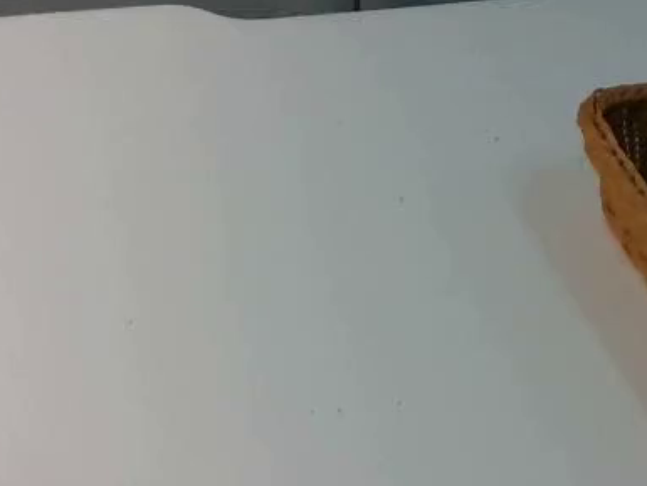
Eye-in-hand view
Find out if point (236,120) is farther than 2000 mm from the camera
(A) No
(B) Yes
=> A
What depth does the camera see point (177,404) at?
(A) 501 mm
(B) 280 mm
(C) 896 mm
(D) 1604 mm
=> A
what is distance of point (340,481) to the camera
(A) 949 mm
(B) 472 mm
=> B
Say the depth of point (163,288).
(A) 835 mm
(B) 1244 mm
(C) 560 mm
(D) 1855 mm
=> C
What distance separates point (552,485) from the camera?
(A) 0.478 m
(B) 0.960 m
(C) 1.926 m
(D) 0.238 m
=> A
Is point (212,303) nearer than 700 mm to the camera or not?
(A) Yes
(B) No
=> A
